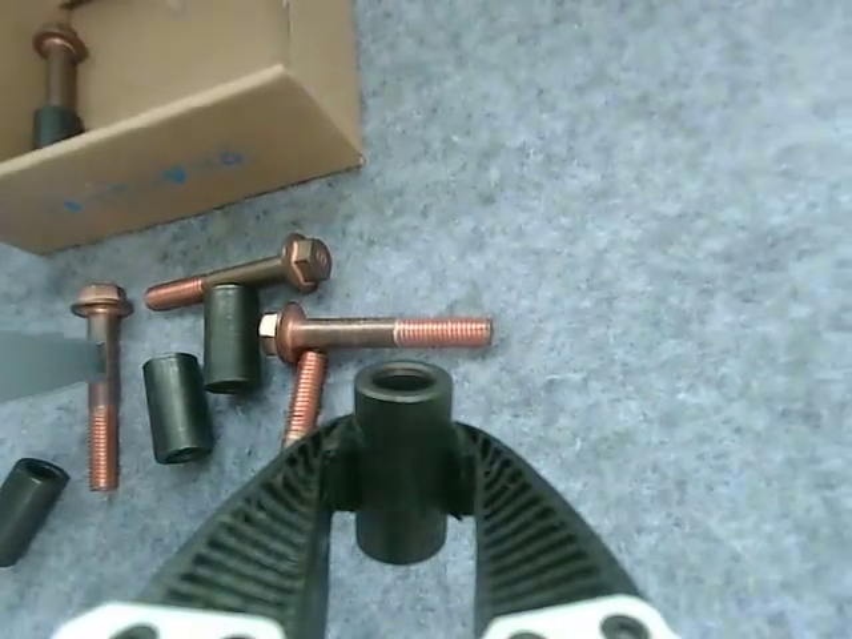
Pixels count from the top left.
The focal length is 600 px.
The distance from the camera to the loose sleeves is 20.0 centimetres.
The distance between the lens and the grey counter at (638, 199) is 18.5 centimetres.
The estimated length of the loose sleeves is 3.7 centimetres.
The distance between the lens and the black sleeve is 10.2 centimetres.
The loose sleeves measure 1.8 centimetres across.
